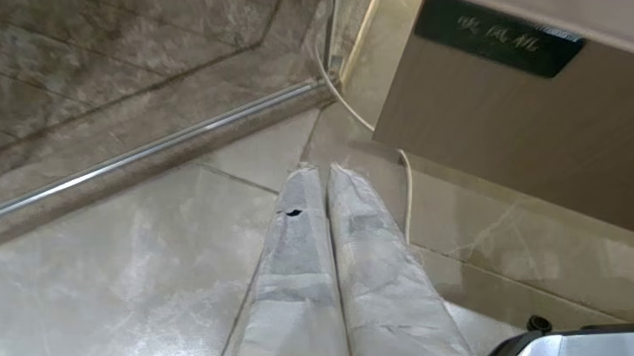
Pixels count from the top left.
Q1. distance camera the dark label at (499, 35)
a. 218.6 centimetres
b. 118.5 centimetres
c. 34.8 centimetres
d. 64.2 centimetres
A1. c

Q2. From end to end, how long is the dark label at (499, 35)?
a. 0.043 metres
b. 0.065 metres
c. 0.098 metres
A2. c

